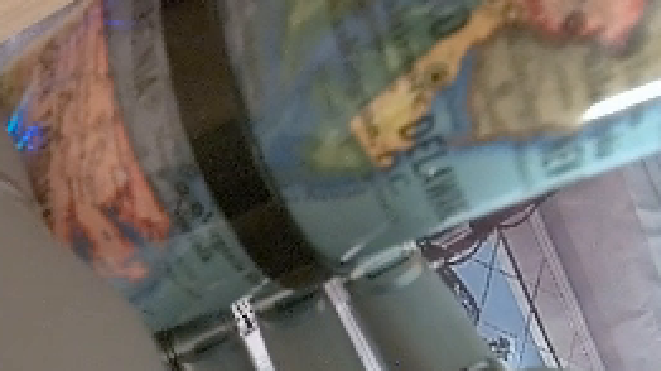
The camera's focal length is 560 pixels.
What's the range from the camera to the surface at (566, 326)? -> 57.0 cm
What is the distance between the surface at (548, 326) and the surface at (538, 220), measured point to point? -> 9.0 cm
From where this photo was taken, how far away is the surface at (621, 253)? -> 57.6 cm
